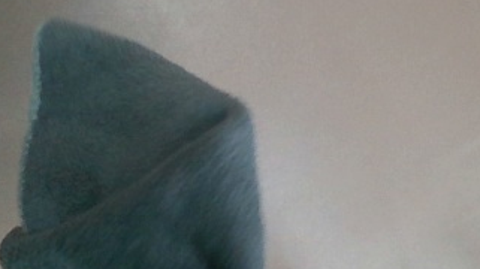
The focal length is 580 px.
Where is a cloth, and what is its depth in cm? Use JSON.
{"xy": [144, 218], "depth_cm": 14.1}
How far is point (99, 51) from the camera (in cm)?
16.6
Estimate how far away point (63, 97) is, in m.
0.161
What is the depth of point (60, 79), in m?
0.163
